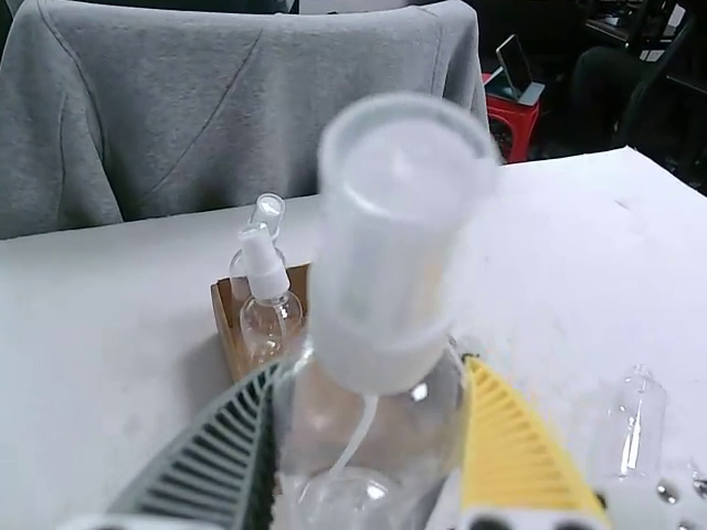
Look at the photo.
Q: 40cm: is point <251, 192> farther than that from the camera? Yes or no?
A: yes
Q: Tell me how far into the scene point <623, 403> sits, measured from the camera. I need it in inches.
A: 15
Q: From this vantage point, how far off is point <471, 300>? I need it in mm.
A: 472
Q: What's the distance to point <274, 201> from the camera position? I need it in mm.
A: 299
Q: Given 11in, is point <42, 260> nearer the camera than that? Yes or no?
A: no
